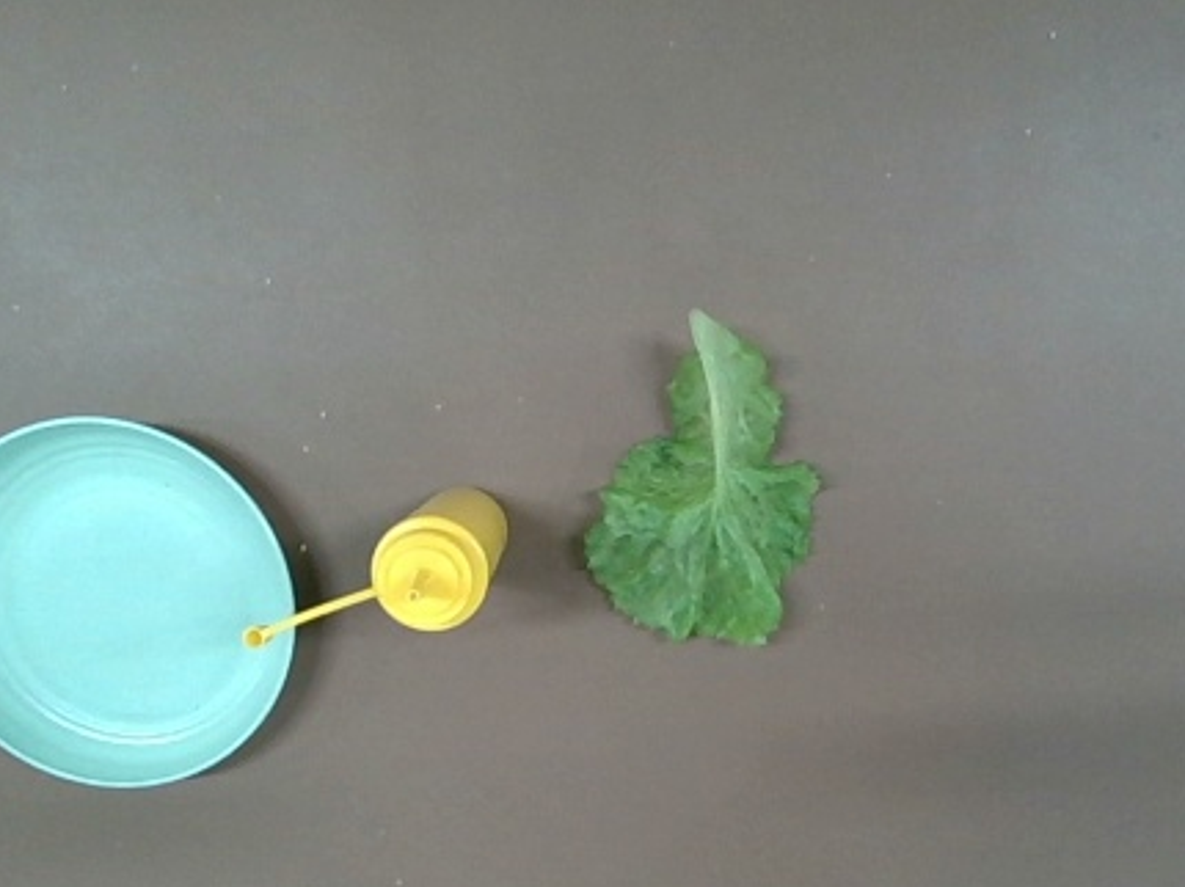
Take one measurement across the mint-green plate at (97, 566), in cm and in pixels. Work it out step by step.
Real size ≈ 19.6 cm
Opposite edges: (104, 420), (104, 783)
Apparent size = 783 - 420 = 363 px
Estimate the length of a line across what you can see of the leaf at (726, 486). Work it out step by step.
Real size ≈ 13.6 cm
Opposite edges: (656, 625), (775, 392)
Apparent size = √((775 - 656)² + (625 - 392)²) = 262 px
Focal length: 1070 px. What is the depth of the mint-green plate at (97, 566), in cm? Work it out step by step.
Depth = focal length · real size / apparent size = 1070 · 19.6 / 363 = 57.8 cm
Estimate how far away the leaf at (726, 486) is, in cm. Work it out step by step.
Depth = focal length · real size / apparent size = 1070 · 13.6 / 262 = 55.5 cm
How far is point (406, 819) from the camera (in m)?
0.605
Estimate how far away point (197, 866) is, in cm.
61.0
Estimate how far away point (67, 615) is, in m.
0.574
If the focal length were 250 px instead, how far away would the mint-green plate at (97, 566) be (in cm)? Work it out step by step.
Depth = focal length · real size / apparent size = 250 · 19.6 / 363 = 13.5 cm
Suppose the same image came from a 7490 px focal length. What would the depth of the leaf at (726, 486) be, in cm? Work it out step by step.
Depth = focal length · real size / apparent size = 7490 · 13.6 / 262 = 388.8 cm
